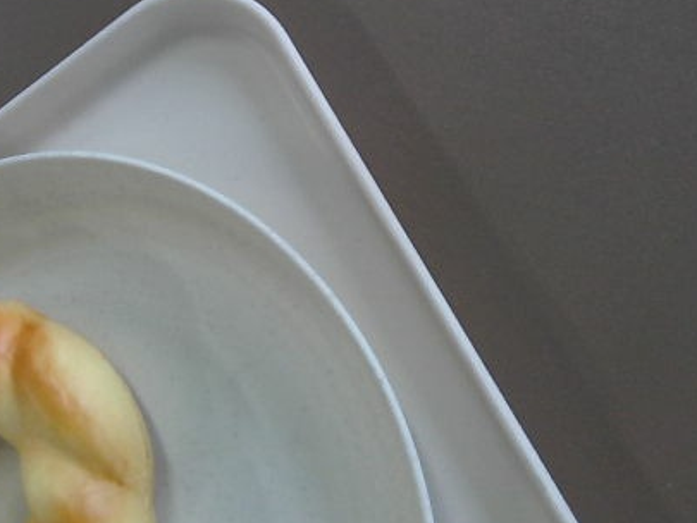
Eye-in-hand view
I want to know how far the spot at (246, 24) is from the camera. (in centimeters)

21.1 centimetres.

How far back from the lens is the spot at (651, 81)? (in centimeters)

18.7 centimetres.

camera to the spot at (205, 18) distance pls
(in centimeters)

21.5 centimetres.

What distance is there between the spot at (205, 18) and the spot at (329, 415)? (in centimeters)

11.2 centimetres.

